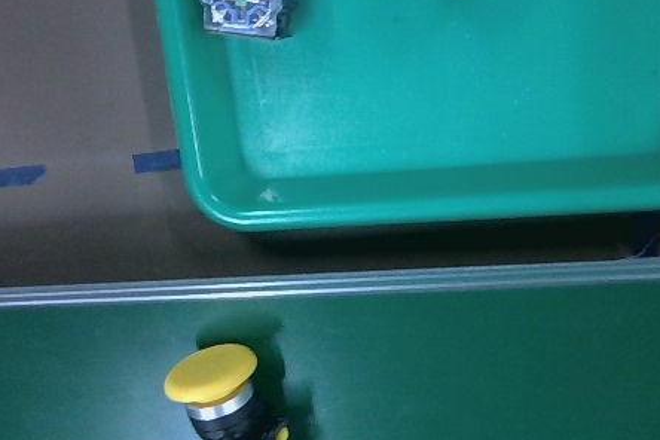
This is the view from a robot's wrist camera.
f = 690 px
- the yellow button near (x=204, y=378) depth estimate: 258 millimetres
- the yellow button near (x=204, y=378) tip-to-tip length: 35 millimetres
